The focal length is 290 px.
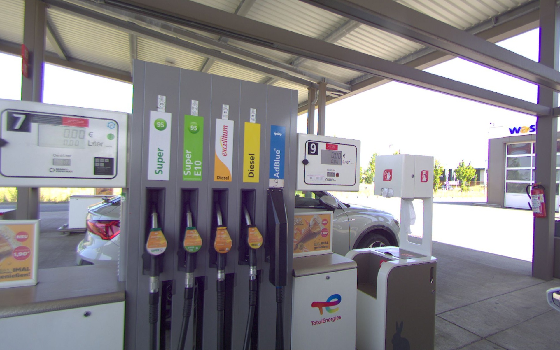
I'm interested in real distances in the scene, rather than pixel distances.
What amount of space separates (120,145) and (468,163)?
5987 cm

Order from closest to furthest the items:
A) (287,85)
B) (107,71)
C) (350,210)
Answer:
(107,71) → (287,85) → (350,210)

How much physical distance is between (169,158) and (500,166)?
19.8m

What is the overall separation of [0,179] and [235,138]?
105cm

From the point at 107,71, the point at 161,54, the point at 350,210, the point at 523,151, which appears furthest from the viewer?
the point at 523,151

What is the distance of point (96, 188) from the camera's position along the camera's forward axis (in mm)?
1312

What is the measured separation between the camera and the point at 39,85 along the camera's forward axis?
7.44m

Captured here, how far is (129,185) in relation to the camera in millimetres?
1407

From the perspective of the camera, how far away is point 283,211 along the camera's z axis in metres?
3.40

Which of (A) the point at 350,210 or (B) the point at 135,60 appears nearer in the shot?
(B) the point at 135,60

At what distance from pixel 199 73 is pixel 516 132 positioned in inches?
763

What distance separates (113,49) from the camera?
4.51ft

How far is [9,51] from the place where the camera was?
1210mm

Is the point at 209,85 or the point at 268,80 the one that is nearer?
the point at 209,85

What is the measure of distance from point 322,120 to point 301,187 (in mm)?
8535

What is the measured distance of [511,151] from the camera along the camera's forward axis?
18155 mm

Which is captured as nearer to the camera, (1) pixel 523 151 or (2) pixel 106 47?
(2) pixel 106 47

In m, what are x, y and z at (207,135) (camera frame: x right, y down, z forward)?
(-0.42, -0.23, 1.63)

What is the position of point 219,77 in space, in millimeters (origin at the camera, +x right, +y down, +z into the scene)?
(-316, -484, 1447)

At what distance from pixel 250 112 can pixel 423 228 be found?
8416mm

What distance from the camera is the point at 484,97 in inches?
145

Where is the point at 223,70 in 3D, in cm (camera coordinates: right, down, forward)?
(-32, -56, 158)

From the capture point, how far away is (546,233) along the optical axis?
4466mm
